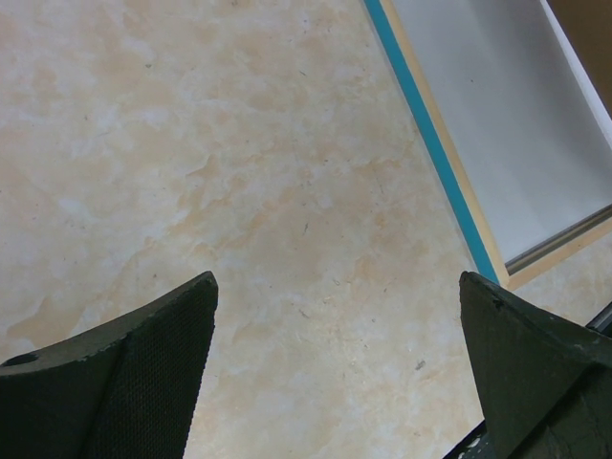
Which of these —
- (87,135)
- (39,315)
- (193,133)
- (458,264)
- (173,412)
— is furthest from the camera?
(458,264)

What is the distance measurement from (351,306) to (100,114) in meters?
0.242

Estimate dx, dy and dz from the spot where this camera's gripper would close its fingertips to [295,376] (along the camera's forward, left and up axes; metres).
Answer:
(0.170, 0.019, -0.094)

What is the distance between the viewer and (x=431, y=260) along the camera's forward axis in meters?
0.383

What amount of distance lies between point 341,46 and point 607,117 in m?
0.394

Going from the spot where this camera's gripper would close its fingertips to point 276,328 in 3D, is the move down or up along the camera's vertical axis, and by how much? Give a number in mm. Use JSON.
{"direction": "down", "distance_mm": 57}

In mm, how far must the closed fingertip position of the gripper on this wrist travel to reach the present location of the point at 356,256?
211

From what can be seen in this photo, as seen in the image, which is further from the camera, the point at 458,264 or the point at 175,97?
the point at 458,264

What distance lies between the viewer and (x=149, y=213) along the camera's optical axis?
1.011 feet

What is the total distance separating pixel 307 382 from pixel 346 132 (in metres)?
0.219

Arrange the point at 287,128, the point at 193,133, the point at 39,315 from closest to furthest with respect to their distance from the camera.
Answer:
the point at 39,315 < the point at 193,133 < the point at 287,128

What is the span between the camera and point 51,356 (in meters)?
0.080

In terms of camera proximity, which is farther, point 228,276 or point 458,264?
point 458,264

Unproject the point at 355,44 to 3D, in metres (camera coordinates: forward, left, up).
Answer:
(0.405, -0.049, 0.183)

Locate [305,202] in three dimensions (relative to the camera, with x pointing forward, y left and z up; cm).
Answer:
(35.1, 0.0, 2.3)

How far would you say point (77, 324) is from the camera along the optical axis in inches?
10.99

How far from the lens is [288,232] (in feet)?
1.118

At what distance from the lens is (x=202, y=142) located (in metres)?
0.332

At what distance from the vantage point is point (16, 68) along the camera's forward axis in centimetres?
29.9

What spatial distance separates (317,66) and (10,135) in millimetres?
245

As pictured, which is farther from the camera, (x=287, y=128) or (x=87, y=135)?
(x=287, y=128)

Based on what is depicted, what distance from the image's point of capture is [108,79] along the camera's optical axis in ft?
1.043

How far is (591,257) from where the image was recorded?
18.12 inches

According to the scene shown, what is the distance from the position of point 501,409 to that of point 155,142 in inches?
11.55

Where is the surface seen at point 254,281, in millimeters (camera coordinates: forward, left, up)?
(323, 39, -40)

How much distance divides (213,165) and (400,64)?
21.9 cm

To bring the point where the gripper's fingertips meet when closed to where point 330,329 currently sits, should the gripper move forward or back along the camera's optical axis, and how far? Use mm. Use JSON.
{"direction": "forward", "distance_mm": 187}
